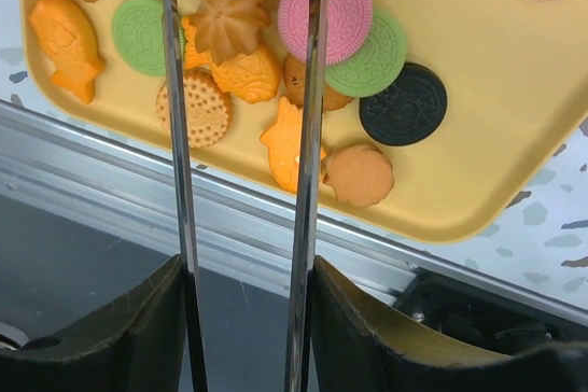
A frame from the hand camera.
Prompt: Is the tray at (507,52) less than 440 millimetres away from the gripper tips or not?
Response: yes

